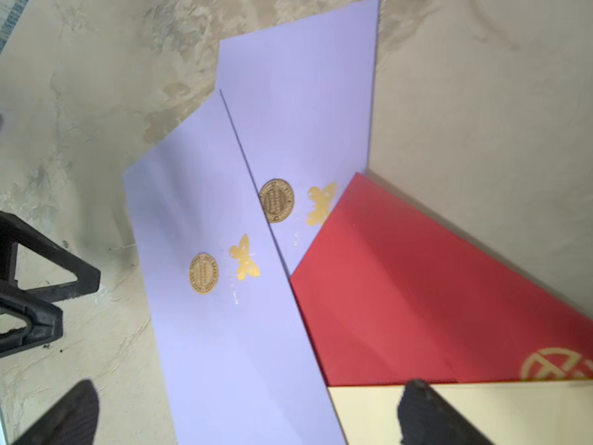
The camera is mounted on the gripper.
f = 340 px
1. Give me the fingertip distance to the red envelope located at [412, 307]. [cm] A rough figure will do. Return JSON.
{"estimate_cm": 10}
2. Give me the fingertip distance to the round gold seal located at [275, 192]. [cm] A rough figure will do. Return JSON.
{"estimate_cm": 13}
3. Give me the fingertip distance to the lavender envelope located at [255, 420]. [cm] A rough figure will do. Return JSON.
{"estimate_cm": 11}
